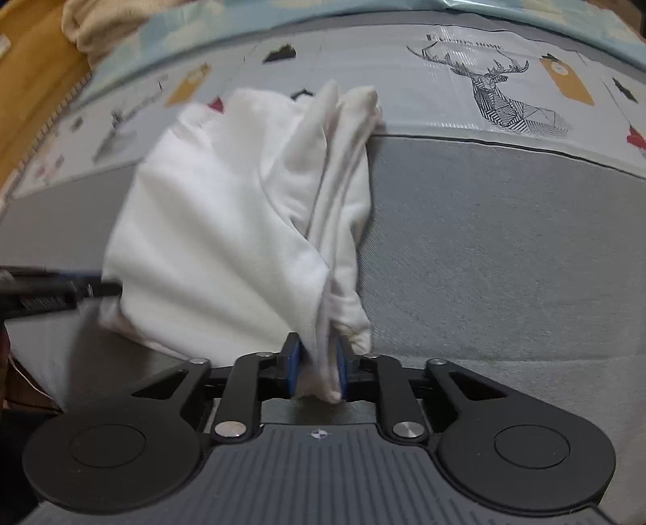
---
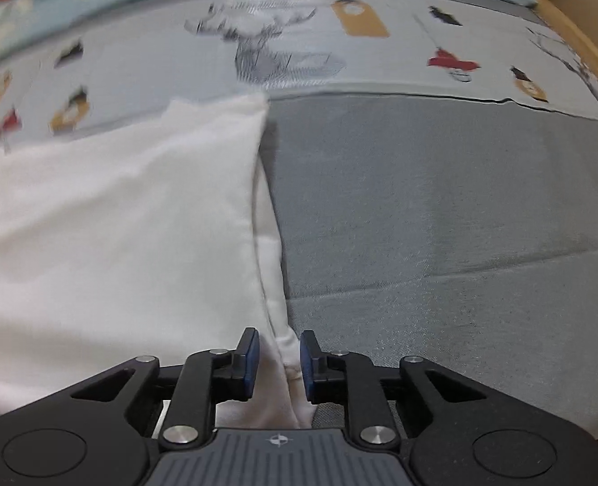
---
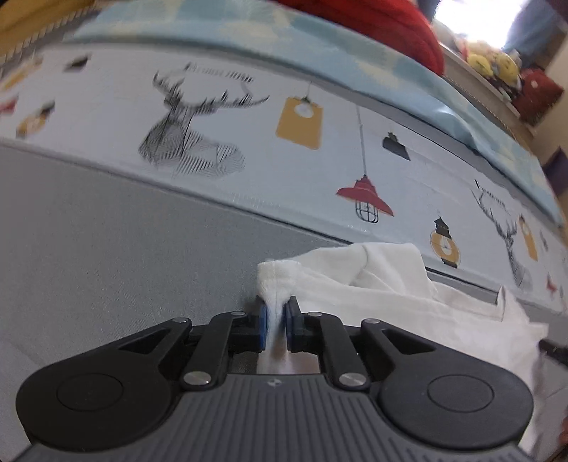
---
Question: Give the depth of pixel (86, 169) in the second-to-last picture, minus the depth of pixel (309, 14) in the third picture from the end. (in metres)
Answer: -0.186 metres

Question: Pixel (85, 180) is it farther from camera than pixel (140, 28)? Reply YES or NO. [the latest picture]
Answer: NO

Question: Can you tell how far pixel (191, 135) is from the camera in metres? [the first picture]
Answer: approximately 0.216 metres

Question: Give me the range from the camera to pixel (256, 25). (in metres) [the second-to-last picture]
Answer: approximately 0.384 metres

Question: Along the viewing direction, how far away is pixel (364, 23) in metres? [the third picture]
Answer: approximately 0.490 metres

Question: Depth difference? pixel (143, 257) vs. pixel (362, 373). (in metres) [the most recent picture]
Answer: approximately 0.142 metres

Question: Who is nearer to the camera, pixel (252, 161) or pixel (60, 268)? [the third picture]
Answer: pixel (60, 268)

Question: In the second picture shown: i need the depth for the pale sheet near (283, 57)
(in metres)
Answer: approximately 0.347 metres

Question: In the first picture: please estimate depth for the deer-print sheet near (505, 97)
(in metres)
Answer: approximately 0.255 metres

